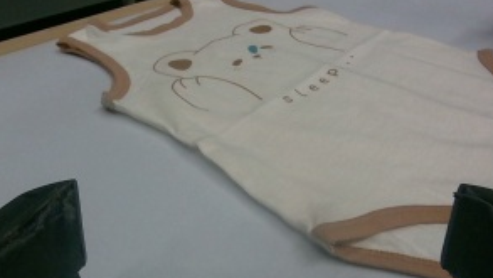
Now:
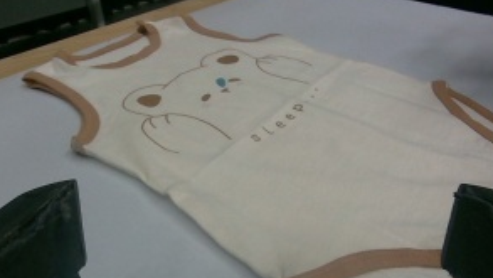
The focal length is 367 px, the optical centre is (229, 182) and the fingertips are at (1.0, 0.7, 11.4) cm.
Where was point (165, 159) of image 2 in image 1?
[194, 115]
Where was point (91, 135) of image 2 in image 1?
[121, 94]
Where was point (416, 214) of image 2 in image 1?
[459, 174]
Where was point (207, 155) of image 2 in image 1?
[237, 113]
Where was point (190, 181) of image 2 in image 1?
[220, 135]
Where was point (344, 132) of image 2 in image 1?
[381, 95]
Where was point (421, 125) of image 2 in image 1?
[466, 91]
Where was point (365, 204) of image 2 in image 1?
[404, 162]
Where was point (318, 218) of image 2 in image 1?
[353, 173]
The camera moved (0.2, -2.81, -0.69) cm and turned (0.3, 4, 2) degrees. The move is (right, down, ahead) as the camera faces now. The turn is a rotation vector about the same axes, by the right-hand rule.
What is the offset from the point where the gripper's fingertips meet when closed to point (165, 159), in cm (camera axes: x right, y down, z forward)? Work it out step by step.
Match in image 1: (194, 115)
Lens distortion: small
Without the rotation = (194, 115) rotated by (-0.3, -4, -2) degrees = (166, 118)
Parallax in y = 118 - 159 = -41 px
Pixels from centre = 118 - 182 = -64 px
Depth = (focal length * move down - pixels from centre * move ahead) / parallax = (367 * (-2.81) - (-64) * (-0.69)) / (-41) = (-1031.27 - 44.16) / (-41) = -1075.43 / (-41) = 26.2 cm
Right of the camera = (x - centre x) * depth / focal length = (165 - 229) * 26.2 / 367 = -4.6 cm
Down from the camera = (y - centre y) * depth / focal length = (159 - 182) * 26.2 / 367 = -1.6 cm
Offset = (right, down, depth) - fingertips = (-4.6, -1.6, 26.2) - (1.0, 0.7, 11.4) = (-5.6, -2.3, 14.8) cm
Between the fingers? no
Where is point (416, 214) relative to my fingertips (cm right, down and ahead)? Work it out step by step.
Match in image 1: (459, 174)
Lens distortion: small
Without the rotation = (459, 174) rotated by (-0.3, -4, -2) degrees = (424, 169)
Parallax in y = 169 - 214 = -45 px
Pixels from centre = 169 - 182 = -13 px
Depth = (focal length * move down - pixels from centre * move ahead) / parallax = (367 * (-2.81) - (-13) * (-0.69)) / (-45) = (-1031.27 - 8.97) / (-45) = -1040.24 / (-45) = 23.1 cm
Right of the camera: about 11.9 cm
Down from the camera: about 2.1 cm
Offset = (right, down, depth) - fingertips = (11.9, 2.1, 23.1) - (1.0, 0.7, 11.4) = (10.9, 1.4, 11.7) cm
Between the fingers? no
